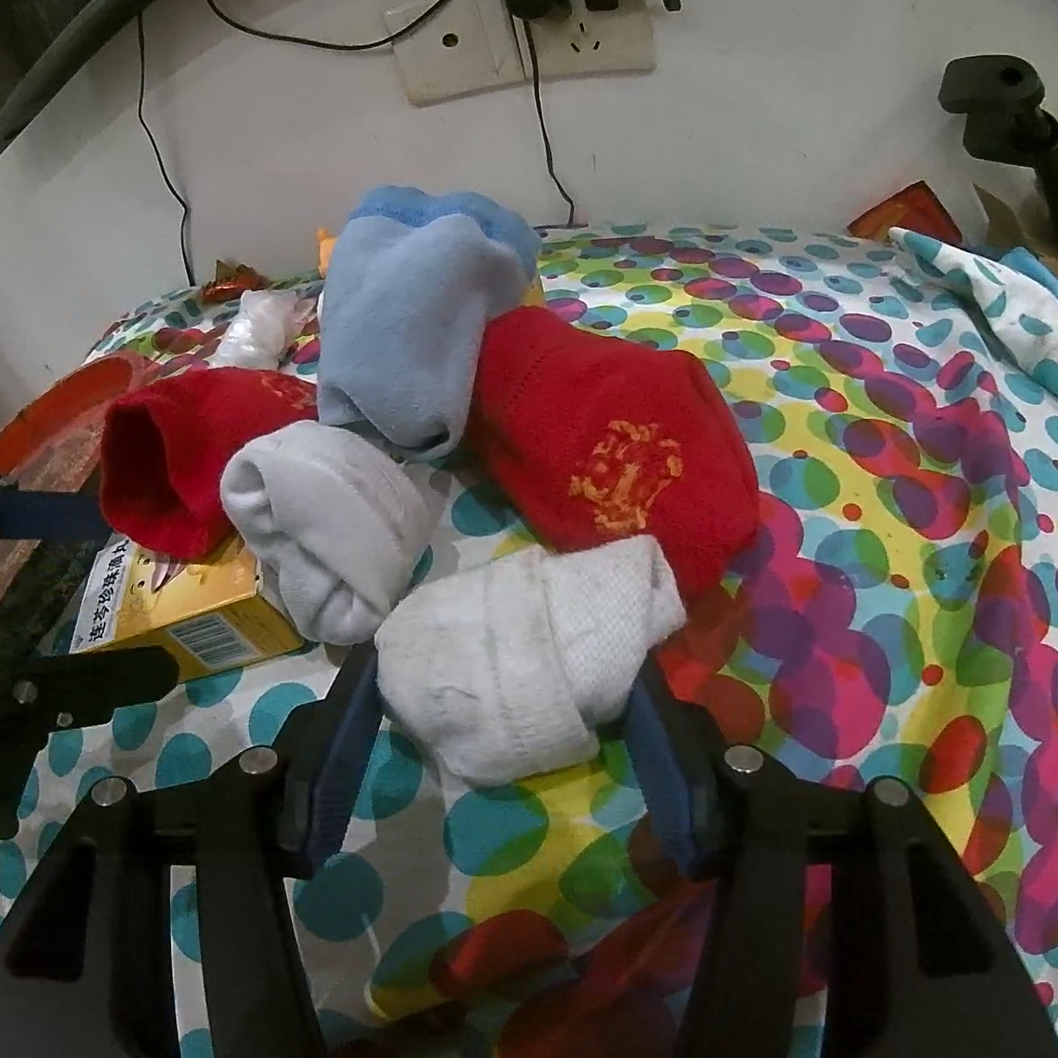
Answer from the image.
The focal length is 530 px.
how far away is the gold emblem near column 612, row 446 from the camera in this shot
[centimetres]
Around 13.2 centimetres
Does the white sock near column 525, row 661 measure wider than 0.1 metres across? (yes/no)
No
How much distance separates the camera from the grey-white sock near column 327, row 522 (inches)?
Around 4.7 inches
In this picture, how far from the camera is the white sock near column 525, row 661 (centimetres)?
Around 10.1 centimetres
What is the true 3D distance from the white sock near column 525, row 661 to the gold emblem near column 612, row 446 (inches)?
Around 2.4 inches
